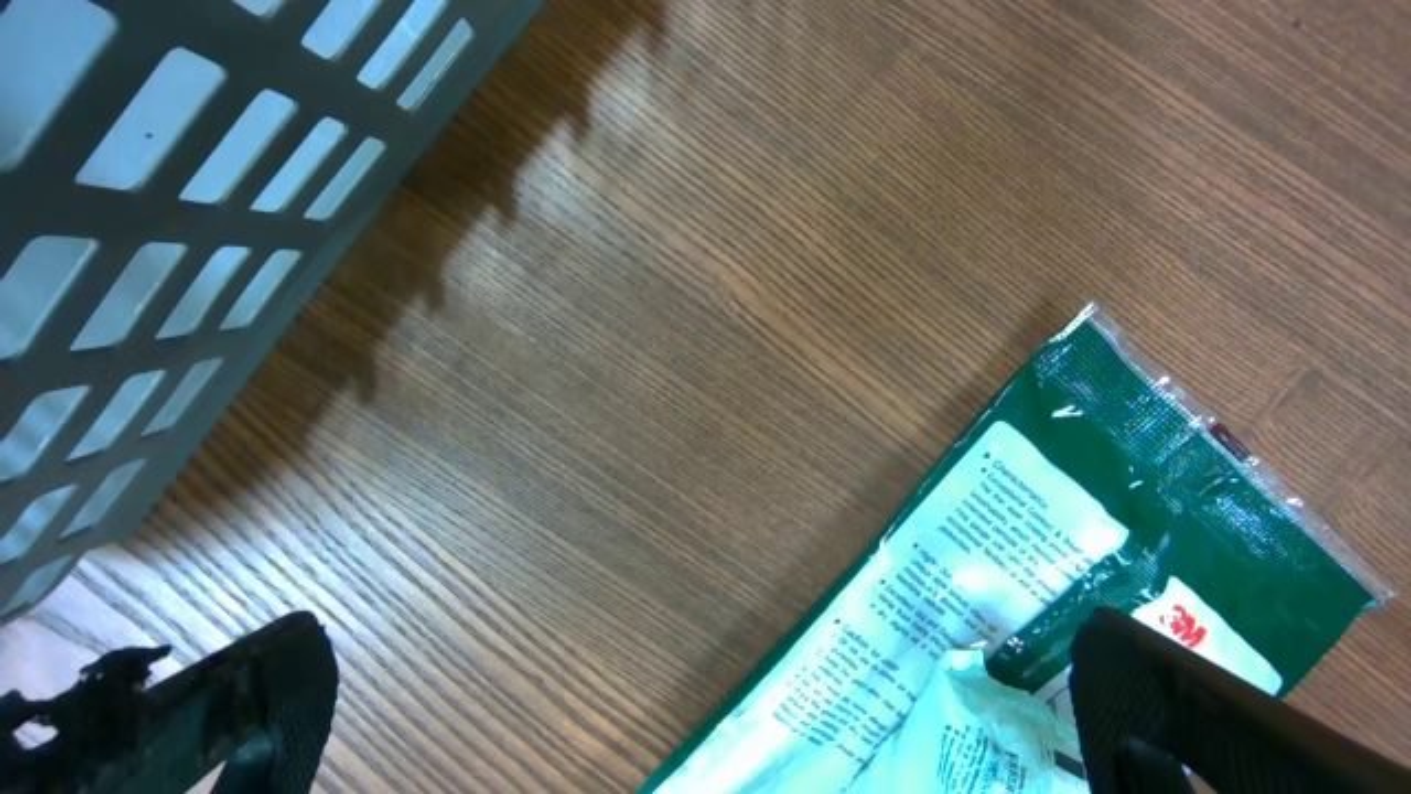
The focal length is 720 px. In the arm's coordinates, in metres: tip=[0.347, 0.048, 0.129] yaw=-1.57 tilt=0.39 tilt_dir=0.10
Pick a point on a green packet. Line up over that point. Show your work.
Green packet: at (1099, 503)
Spot straight below the gripper: (723, 473)
Offset right in the image ≈ 0.116 m
Offset up in the image ≈ -0.006 m
Image right, in the arm's axes = (cos(yaw), sin(yaw)) = (cos(-1.57), sin(-1.57)) = (0.001, -1.000)
Image up, in the arm's axes = (-sin(yaw), cos(yaw)) = (1.000, 0.001)
Move = offset right · image right + offset up · image up = 0.116 · (0.001, -1.000) + (-0.006) · (1.000, 0.001) = (-0.006, -0.116) m
New position = tip + move = (0.347, 0.048) + (-0.006, -0.116) = (0.341, -0.068) m
Distance to move = √((-0.006)² + (-0.116)²) = 0.116 m
Lined up to begin with (within 0.02 m)? 0.116 ≥ 0.02, so no
